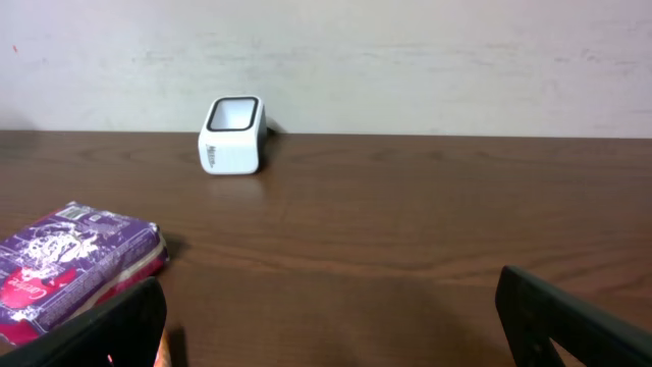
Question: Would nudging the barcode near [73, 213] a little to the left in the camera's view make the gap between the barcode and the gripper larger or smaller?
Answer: Larger.

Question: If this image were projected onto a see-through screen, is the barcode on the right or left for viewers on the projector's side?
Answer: Left.

